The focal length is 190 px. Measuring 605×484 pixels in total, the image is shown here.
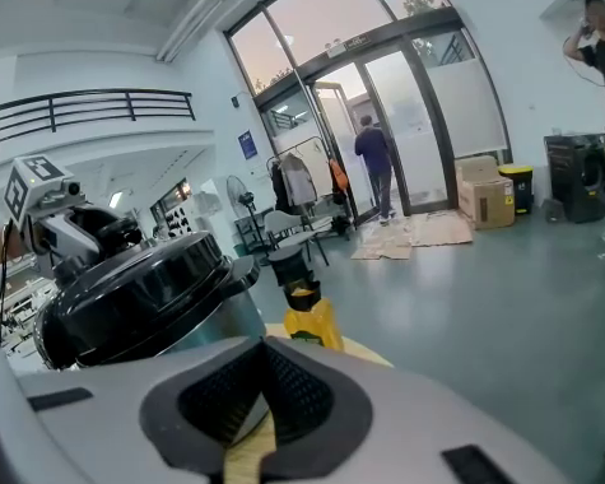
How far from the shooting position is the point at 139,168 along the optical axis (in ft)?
9.853

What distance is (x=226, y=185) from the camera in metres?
3.517

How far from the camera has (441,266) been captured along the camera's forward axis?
5.016 ft

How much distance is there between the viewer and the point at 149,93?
2237 millimetres

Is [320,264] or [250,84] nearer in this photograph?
[320,264]

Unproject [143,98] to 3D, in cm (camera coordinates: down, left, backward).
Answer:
(-254.3, 261.8, -214.2)

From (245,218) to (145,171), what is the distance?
106.76 inches

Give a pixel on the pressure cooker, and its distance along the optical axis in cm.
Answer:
(196, 319), 14.2 cm

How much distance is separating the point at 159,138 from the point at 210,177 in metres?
1.433

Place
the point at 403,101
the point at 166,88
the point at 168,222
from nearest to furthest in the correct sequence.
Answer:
the point at 403,101
the point at 166,88
the point at 168,222

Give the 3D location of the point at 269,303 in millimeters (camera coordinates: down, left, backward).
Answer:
(609, 314, -1817)

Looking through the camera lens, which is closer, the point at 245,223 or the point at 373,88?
the point at 373,88

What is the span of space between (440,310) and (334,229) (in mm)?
1977

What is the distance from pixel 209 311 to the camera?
0.153 m

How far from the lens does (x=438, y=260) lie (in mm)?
1619

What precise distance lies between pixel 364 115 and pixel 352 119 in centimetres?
20.6

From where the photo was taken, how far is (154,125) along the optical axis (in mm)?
2163

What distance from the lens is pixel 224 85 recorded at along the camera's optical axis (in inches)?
106.12
